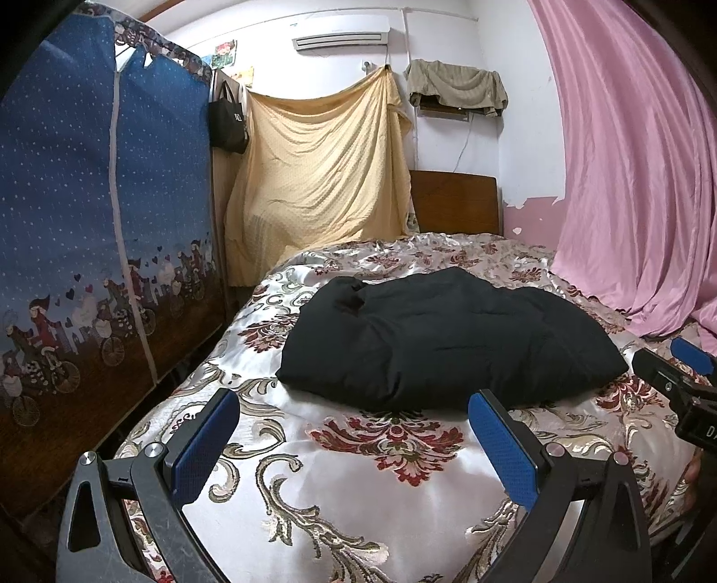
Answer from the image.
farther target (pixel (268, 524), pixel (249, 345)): Pixel (249, 345).
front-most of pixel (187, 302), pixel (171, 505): Pixel (171, 505).
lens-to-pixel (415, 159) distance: 184.9 cm.
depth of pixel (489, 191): 182.9 cm.
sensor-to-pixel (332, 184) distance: 153.5 cm.
